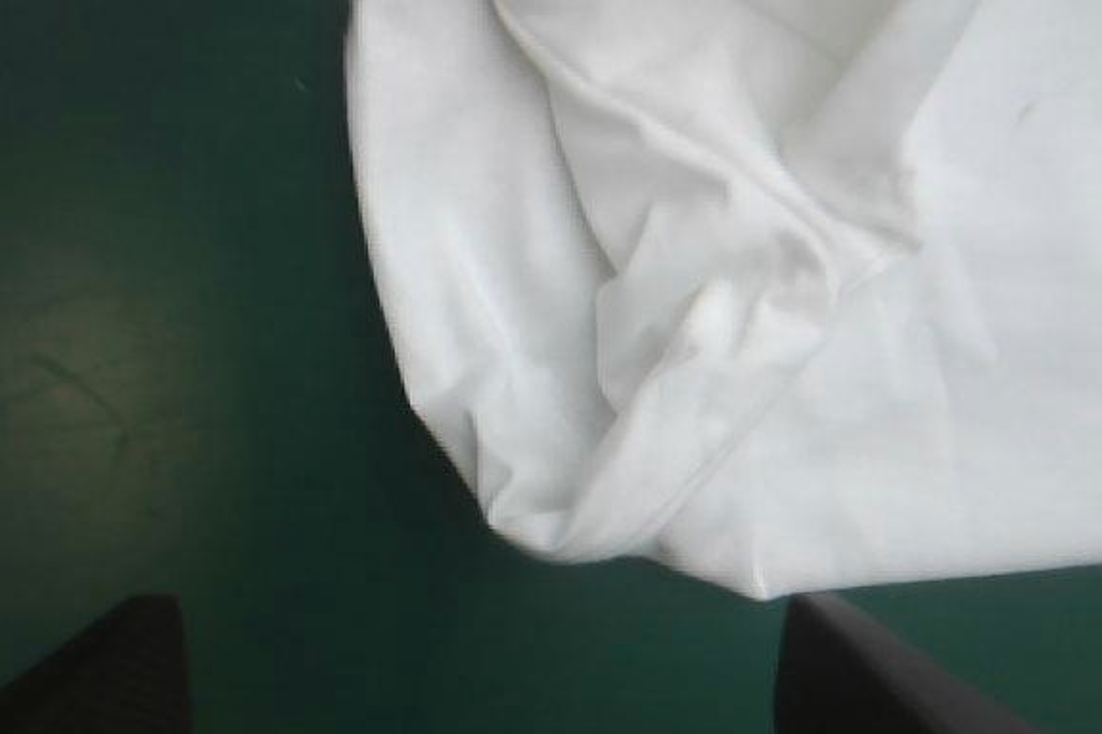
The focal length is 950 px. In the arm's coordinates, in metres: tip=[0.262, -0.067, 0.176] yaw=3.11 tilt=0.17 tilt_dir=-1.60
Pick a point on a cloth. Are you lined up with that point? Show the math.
Cloth: pixel (738, 273)
Spot straight below the gripper: (486, 470)
Error right in the picture: about 0.057 m
Error up in the picture: about 0.042 m
Picture right, in the arm's axes = (cos(yaw), sin(yaw)) = (cos(3.11), sin(3.11)) = (-1.000, 0.032)
Picture up, in the arm's axes = (-sin(yaw), cos(yaw)) = (-0.032, -1.000)
Move = error right * picture right + error up * picture up = 0.057 * (-1.000, 0.032) + 0.042 * (-0.032, -1.000) = (-0.058, -0.040) m
Goal = tip + move = (0.262, -0.067) + (-0.058, -0.040) = (0.204, -0.107) m
Length of the move = sqrt((-0.058)^2 + (-0.040)^2) = 0.070 m
Lined up (within 0.02 m)? 0.070 >= 0.02, so no
